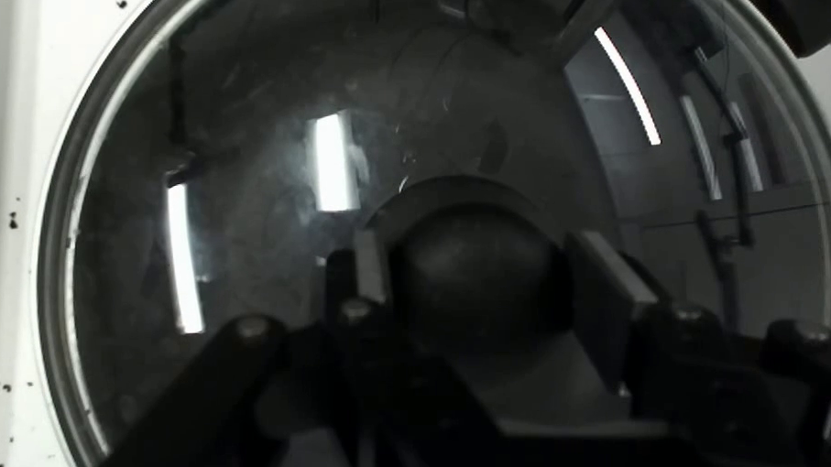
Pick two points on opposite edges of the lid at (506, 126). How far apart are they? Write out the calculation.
Actual size ≈ 23.9 cm
Edges: (47, 207), (799, 75)
Size in the image = √((799 - 47)² + (207 - 75)²) = 763 px
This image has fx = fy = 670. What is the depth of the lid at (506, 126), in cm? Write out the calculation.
Depth = focal length · actual size / size in the image = 670 · 23.9 / 763 = 21.0 cm
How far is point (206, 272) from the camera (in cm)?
21.7
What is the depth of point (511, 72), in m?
0.221
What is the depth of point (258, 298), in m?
0.215
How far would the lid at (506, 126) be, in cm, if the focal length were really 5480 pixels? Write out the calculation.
Depth = focal length · actual size / size in the image = 5480 · 23.9 / 763 = 171.7 cm
